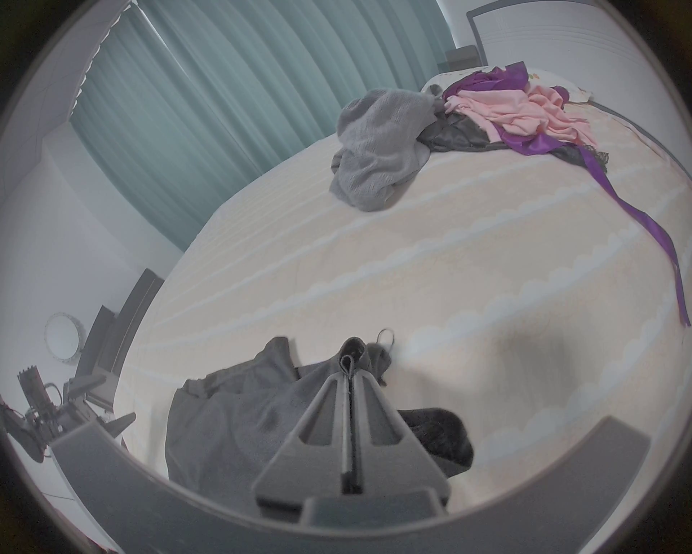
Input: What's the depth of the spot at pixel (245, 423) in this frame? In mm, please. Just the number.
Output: 104
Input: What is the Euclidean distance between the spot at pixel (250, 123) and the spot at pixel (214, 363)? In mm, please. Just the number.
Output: 1555
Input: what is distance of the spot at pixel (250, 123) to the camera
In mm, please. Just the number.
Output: 1017
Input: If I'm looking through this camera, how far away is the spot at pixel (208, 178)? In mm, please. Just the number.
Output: 1296
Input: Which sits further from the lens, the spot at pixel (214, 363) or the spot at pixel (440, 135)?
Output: spot at pixel (440, 135)
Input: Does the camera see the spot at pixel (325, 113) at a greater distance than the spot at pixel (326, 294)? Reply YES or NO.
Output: YES
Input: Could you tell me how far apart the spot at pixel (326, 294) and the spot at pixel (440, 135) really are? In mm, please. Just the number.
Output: 310
